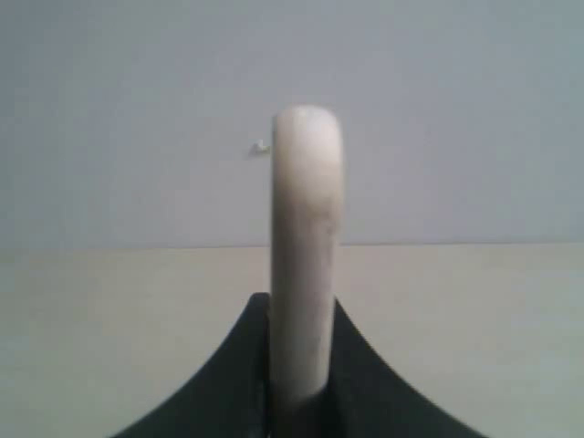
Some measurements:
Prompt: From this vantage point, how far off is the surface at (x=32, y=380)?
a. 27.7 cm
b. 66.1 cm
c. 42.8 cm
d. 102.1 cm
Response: c. 42.8 cm

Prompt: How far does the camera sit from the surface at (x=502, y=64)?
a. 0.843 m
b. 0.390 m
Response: b. 0.390 m

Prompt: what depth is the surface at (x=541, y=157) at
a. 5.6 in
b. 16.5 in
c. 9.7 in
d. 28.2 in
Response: b. 16.5 in

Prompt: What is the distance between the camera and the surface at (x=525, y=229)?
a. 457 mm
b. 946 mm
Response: a. 457 mm

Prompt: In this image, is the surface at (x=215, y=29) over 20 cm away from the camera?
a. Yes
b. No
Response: a. Yes

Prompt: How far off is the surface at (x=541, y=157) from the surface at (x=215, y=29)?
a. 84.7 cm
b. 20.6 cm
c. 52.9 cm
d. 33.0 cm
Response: d. 33.0 cm

